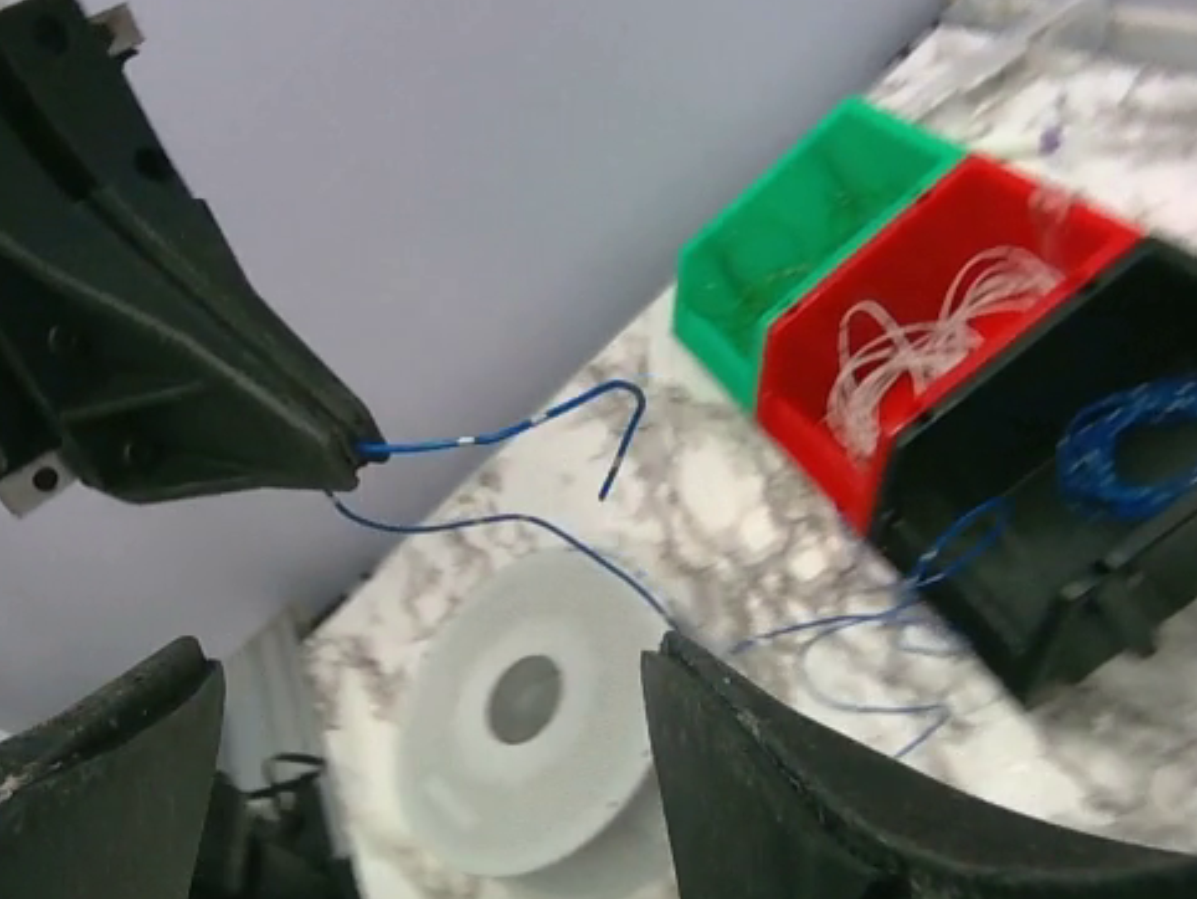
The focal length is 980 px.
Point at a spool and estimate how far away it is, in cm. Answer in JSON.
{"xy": [527, 790], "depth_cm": 51.5}
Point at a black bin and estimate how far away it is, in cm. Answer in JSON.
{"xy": [1069, 589], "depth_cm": 37.3}
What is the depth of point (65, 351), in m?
0.212
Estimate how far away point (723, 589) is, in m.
0.582
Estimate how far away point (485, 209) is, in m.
0.745
